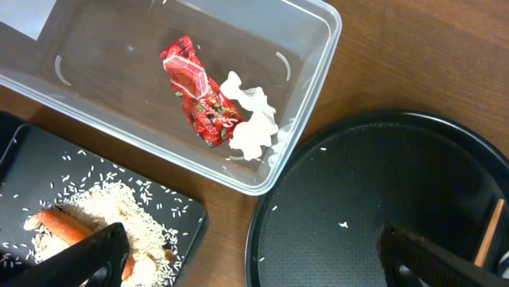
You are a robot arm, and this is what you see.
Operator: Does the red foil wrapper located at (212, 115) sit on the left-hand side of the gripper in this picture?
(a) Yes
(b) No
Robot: a
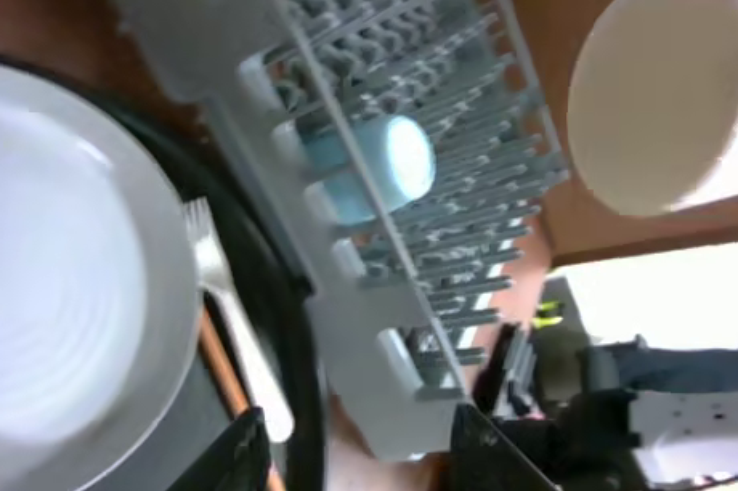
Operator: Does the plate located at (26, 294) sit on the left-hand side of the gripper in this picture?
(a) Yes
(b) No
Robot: a
